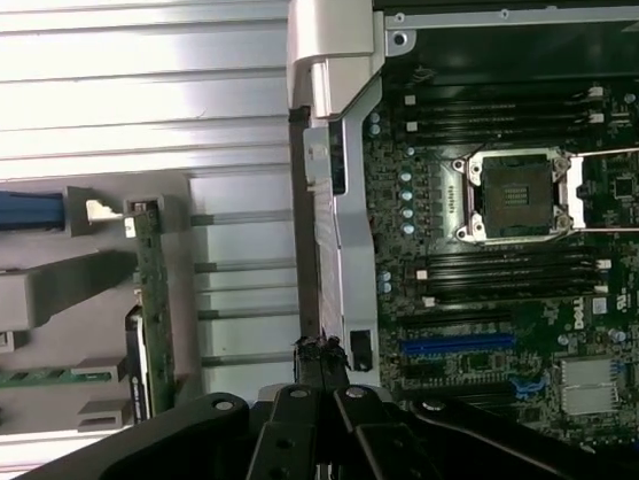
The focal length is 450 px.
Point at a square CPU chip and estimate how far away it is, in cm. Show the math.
Location: (517, 193)
Endpoints: (514, 156), (519, 235)
Size in the image = √((519 − 514)² + (235 − 156)²) = 79 px
Actual size ≈ 6.4 cm
Distance = focal length × actual size ÷ size in the image = 450 × 6.4 ÷ 79 = 36.5 cm
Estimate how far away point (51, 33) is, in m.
0.37
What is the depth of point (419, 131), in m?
0.35
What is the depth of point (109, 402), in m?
0.36
